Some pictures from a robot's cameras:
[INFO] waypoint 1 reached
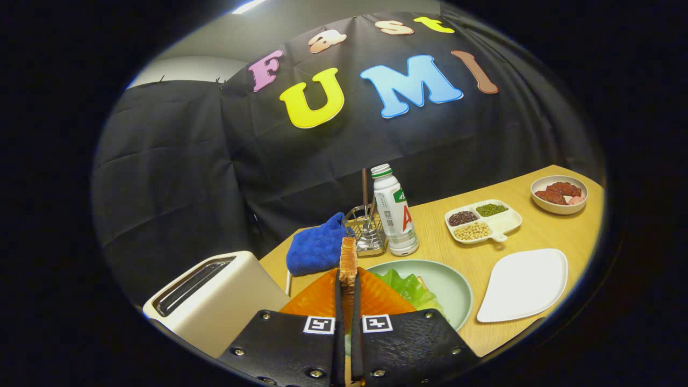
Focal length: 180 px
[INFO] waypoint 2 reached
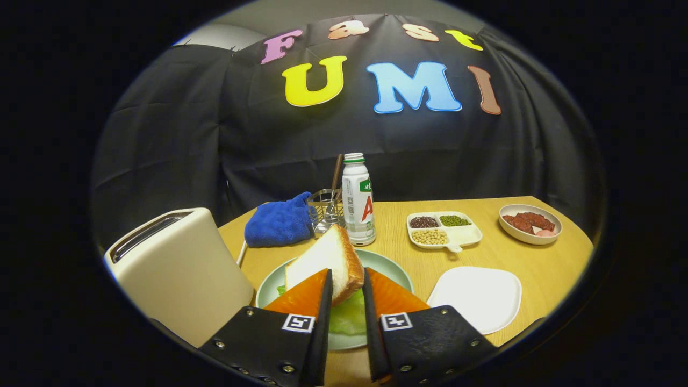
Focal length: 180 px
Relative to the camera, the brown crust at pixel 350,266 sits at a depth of 4.9 inches.
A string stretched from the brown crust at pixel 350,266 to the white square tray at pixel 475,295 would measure 7.6 inches.
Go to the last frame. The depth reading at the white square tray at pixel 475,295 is 6.0 inches.
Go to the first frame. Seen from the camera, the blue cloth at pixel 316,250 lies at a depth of 14.3 inches.
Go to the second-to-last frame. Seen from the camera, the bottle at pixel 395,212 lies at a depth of 11.9 inches.
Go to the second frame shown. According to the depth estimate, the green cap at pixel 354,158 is 12.0 inches from the camera.
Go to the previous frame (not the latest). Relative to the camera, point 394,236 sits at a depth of 12.6 inches.
